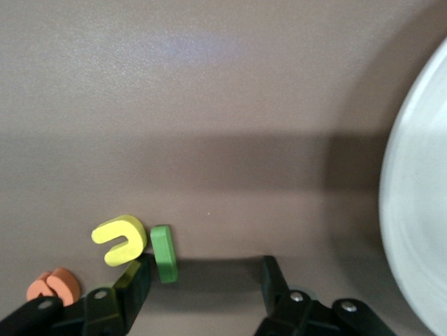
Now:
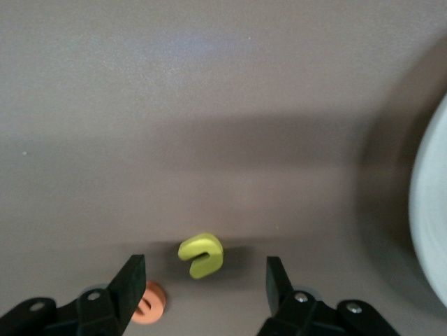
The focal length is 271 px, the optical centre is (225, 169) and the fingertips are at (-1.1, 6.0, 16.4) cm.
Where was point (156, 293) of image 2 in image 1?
[64, 281]
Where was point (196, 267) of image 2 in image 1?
[112, 254]
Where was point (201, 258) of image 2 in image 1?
[120, 244]
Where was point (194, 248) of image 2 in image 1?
[110, 230]
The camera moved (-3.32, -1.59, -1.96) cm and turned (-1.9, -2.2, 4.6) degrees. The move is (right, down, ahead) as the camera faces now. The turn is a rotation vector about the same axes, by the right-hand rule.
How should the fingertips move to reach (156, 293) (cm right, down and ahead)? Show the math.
In image 1: (64, 281)
Lens distortion: small
Without the rotation = (64, 281) rotated by (1.9, 2.2, -4.6) degrees = (89, 280)
Shift in x = 89 − 156 = -67 px
Pixels from centre = 89 − 225 = -136 px
Depth = (focal length × move right − pixels from centre × move ahead) / shift = (271 × (-3.32) − (-136) × (-1.96)) / (-67) = (-899.72 − 266.56) / (-67) = -1166.28 / (-67) = 17.4 cm
Right of the camera = (x − centre x) × depth / focal length = (156 − 225) × 17.4 / 271 = -4.4 cm
Down from the camera = (y − centre y) × depth / focal length = (293 − 169) × 17.4 / 271 = 8.0 cm
From the fingertips = (right, down, depth) − fingertips = (-4.4, 8.0, 17.4) − (-1.1, 6.0, 16.4) = (-3.3, 2.0, 1.0) cm
Between the fingers? no
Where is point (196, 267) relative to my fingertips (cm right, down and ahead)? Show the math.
In image 1: (112, 254)
Lens distortion: small
Without the rotation = (112, 254) rotated by (1.9, 2.2, -4.6) degrees = (132, 251)
Shift in x = 132 − 196 = -64 px
Pixels from centre = 132 − 225 = -93 px
Depth = (focal length × move right − pixels from centre × move ahead) / shift = (271 × (-3.32) − (-93) × (-1.96)) / (-64) = (-899.72 − 182.28) / (-64) = -1082 / (-64) = 16.9 cm
Right of the camera = (x − centre x) × depth / focal length = (196 − 225) × 16.9 / 271 = -1.8 cm
Down from the camera = (y − centre y) × depth / focal length = (267 − 169) × 16.9 / 271 = 6.1 cm
From the fingertips = (right, down, depth) − fingertips = (-1.8, 6.1, 16.9) − (-1.1, 6.0, 16.4) = (-0.7, 0.1, 0.5) cm
Between the fingers? maybe
